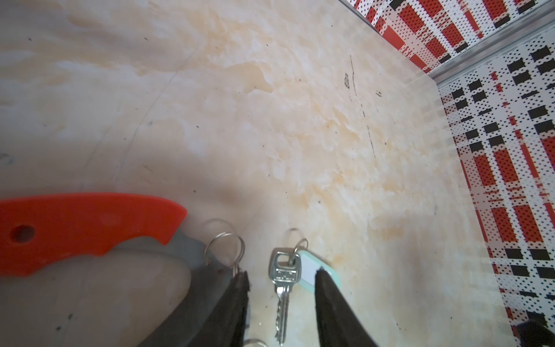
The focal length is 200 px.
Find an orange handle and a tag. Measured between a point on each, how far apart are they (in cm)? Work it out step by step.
Orange handle: pixel (53, 228), depth ≈ 8.2 cm
Tag: pixel (311, 263), depth ≈ 15.0 cm
Offset across the image ≈ 12.7 cm
Depth offset = 15.0 - 8.2 = 6.8 cm
Distance = sqrt(offset across the image^2 + depth offset^2) = sqrt(12.7^2 + 6.8^2) = 14.4 cm
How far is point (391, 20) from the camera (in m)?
0.409
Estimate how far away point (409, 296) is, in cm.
21.4
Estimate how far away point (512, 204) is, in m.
0.415
